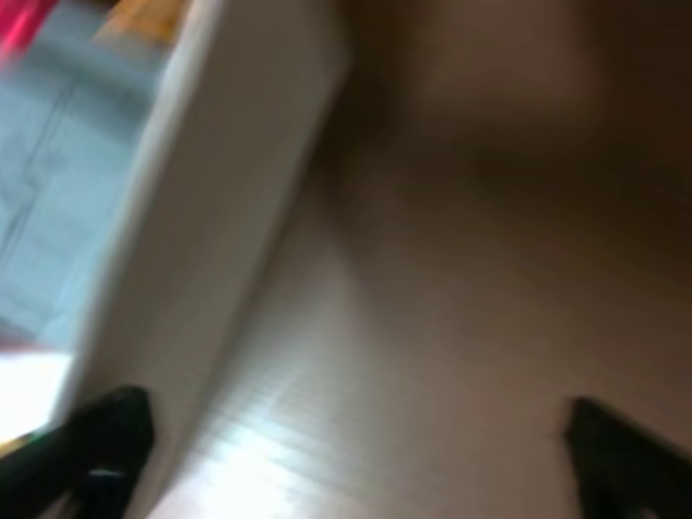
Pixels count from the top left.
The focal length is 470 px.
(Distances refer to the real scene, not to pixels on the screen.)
> Determine the distance from the spot at pixel (532, 219) to the spot at pixel (348, 374).
89 mm or so.
> Is the separation between the spot at pixel (420, 335) and the camera under 80 mm? Return a boolean.
false
> Estimate the distance from the camera to the spot at pixel (521, 408).
Somewhere near 174 mm.
